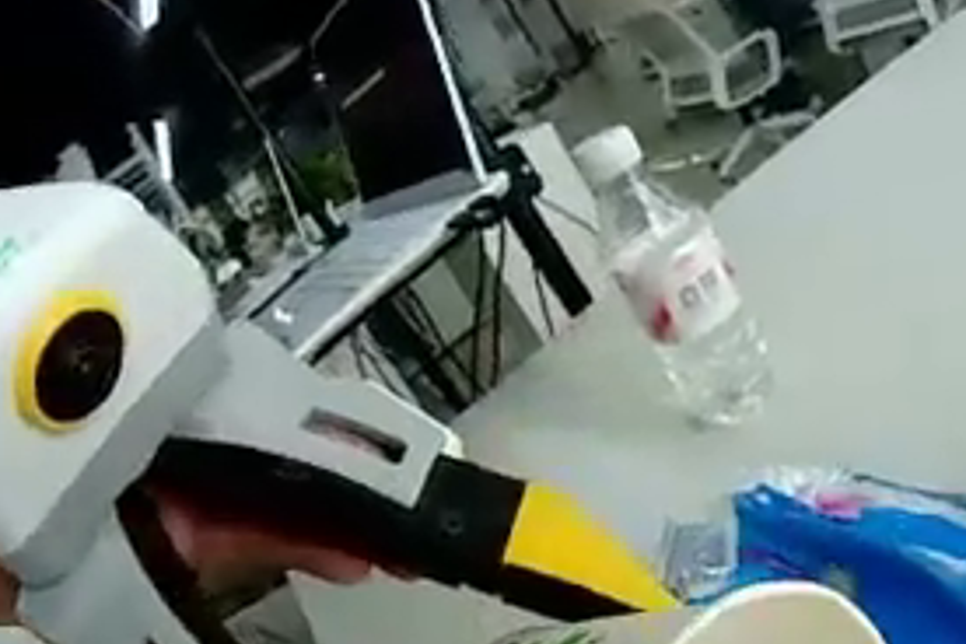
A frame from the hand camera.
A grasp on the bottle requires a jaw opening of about 5.6 cm.
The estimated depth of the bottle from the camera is 37.0 cm.
